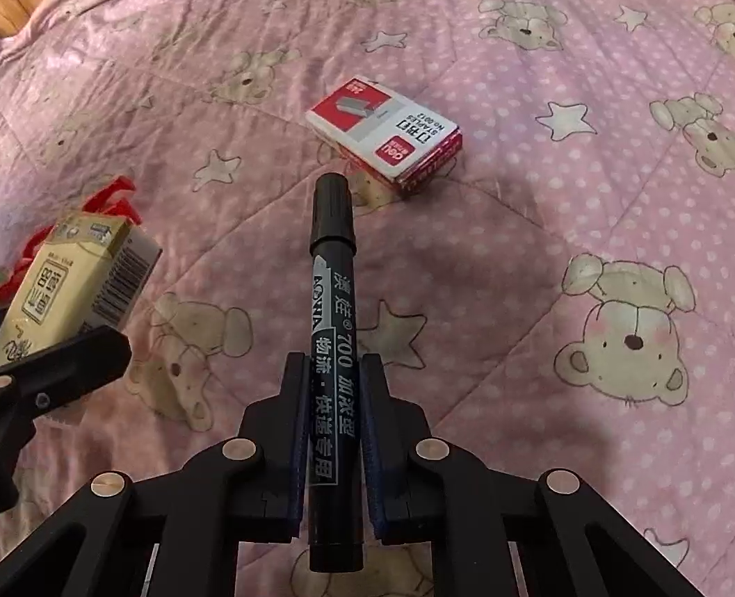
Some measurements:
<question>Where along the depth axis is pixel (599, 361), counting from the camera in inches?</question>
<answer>5 in.</answer>
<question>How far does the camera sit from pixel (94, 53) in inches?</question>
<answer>13 in.</answer>
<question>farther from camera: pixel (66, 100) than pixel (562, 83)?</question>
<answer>Yes.</answer>
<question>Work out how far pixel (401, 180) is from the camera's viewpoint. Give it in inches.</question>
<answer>6 in.</answer>
